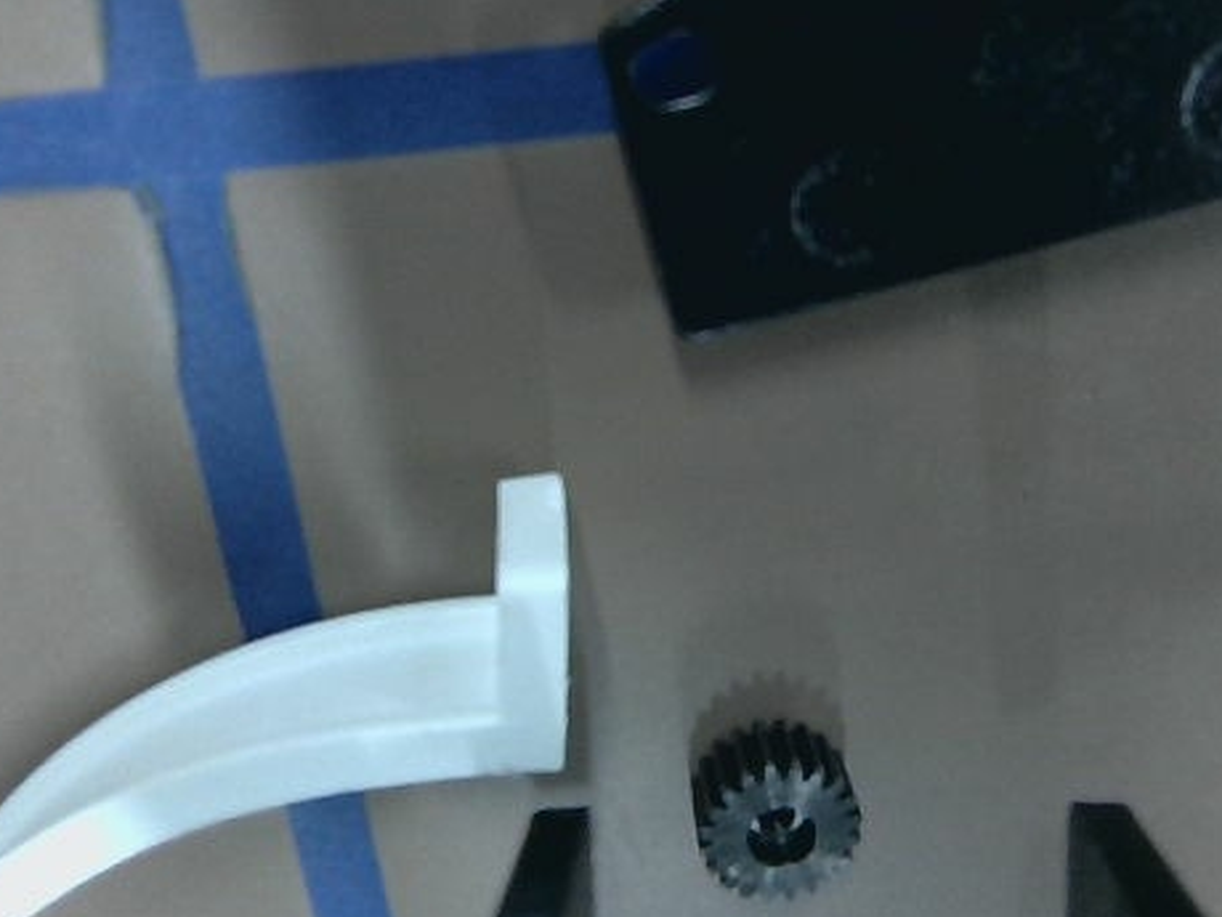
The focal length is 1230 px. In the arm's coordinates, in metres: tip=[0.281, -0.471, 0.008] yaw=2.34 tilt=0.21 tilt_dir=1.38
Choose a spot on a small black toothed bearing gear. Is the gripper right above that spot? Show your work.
Small black toothed bearing gear: at (774, 793)
Going straight down, the gripper lands at: (825, 860)
Error right in the image ~ -0.007 m
Error up in the image ~ 0.011 m
Image right, in the arm's axes = (cos(yaw), sin(yaw)) = (cos(2.34), sin(2.34)) = (-0.696, 0.718)
Image up, in the arm's axes = (-sin(yaw), cos(yaw)) = (-0.718, -0.696)
Move = error right * image right + error up * image up = -0.007 * (-0.696, 0.718) + 0.011 * (-0.718, -0.696) = (-0.003, -0.013) m
Goal = tip + move = (0.281, -0.471) + (-0.003, -0.013) = (0.278, -0.484) m
Distance to move = sqrt((-0.003)**2 + (-0.013)**2) = 0.013 m
Lined up (within 0.02 m)? 0.013 < 0.02, so yes
